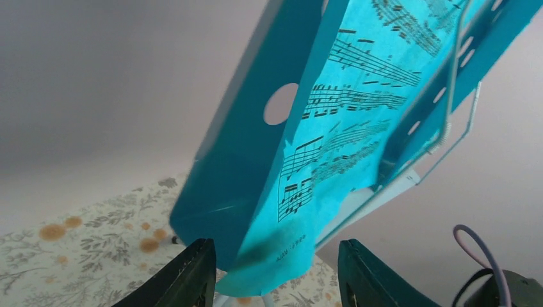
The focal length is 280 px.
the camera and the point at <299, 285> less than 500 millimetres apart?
No.

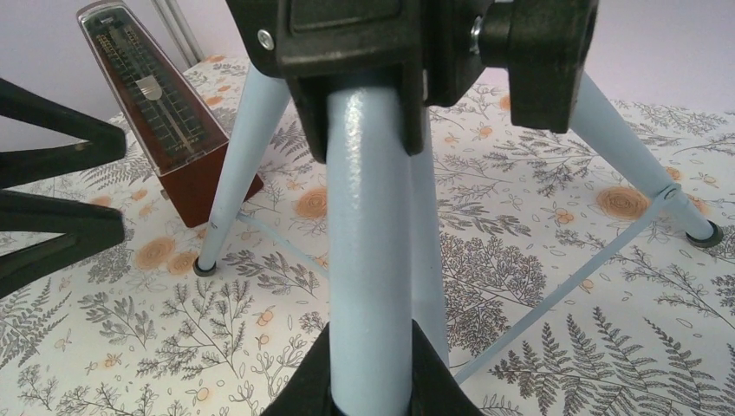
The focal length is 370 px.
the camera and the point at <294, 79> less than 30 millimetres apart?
No.

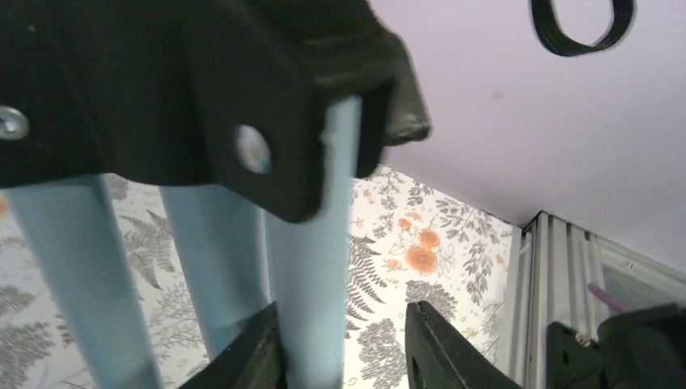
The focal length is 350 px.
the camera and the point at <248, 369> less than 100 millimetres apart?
Yes.

